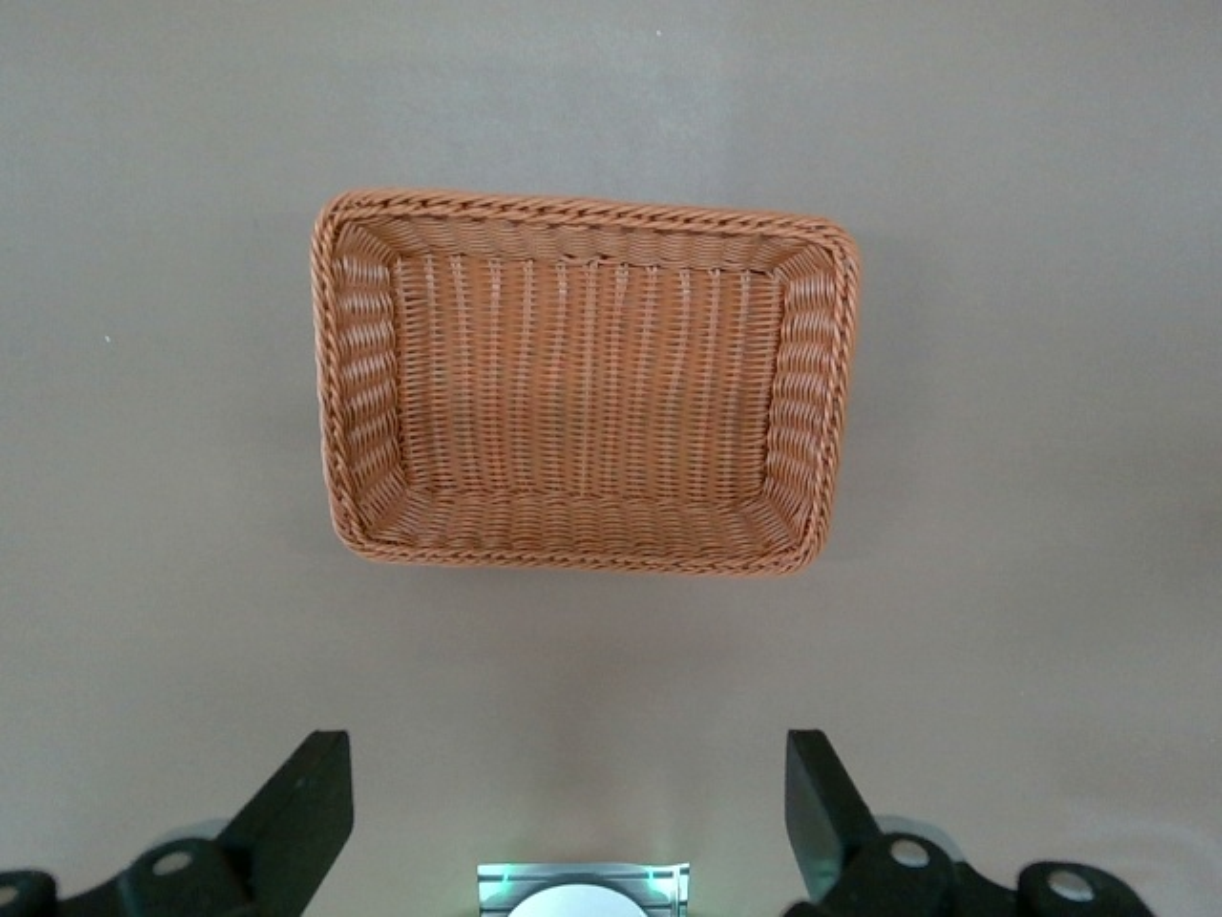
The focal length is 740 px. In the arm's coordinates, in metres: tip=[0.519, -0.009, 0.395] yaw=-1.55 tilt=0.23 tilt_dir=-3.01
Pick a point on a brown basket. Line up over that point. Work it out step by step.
Brown basket: pixel (361, 381)
Where the gripper would land: (587, 381)
Offset right in the image: about -0.151 m
Offset up in the image: about 0.012 m
Image right, in the arm's axes = (cos(yaw), sin(yaw)) = (cos(-1.55), sin(-1.55)) = (0.021, -1.000)
Image up, in the arm's axes = (-sin(yaw), cos(yaw)) = (1.000, 0.021)
Move = offset right * image right + offset up * image up = -0.151 * (0.021, -1.000) + 0.012 * (1.000, 0.021) = (0.009, 0.151) m
Goal = tip + move = (0.519, -0.009) + (0.009, 0.151) = (0.528, 0.142) m
Distance to move = sqrt(0.009^2 + 0.151^2) = 0.151 m
Lined up before moving (within 0.02 m)? 0.151 >= 0.02, so no
